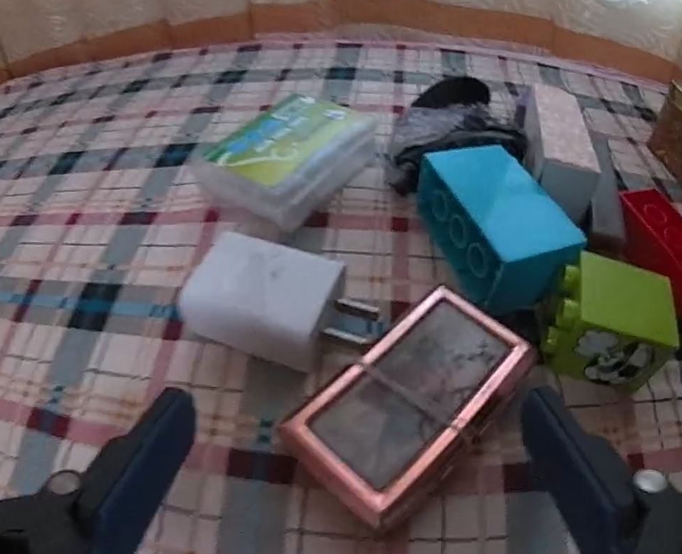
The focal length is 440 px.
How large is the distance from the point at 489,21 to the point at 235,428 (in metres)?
0.375

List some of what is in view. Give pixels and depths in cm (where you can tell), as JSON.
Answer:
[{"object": "matte white plug adapter", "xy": [264, 299], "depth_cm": 13.5}, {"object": "clear plastic case", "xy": [292, 161]}, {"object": "rose-gold framed mirrored case", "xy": [412, 405], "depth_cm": 11.5}, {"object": "glossy teal building block", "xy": [501, 225], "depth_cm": 14.1}, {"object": "lime block", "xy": [614, 320], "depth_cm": 11.4}, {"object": "long speckled pink-white box", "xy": [561, 136], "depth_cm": 16.4}]

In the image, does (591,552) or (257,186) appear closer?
(591,552)

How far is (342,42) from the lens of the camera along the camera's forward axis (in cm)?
33.3

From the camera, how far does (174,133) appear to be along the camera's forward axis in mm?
246

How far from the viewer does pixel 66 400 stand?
132mm

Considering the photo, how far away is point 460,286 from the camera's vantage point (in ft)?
0.534

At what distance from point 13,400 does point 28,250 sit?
0.088 m

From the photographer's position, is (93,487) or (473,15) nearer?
(93,487)

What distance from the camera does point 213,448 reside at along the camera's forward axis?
124 millimetres

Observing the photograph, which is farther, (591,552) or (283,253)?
(283,253)

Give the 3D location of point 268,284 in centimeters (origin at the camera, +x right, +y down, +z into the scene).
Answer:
(-2.4, 0.2, 13.9)

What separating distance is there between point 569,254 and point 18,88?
1.726ft

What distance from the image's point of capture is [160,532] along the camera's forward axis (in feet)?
0.344

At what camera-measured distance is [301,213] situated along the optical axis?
176 mm

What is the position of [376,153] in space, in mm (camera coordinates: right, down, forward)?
(18, -65, 222)

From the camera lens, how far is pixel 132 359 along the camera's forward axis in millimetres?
144

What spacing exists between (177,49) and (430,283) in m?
0.327
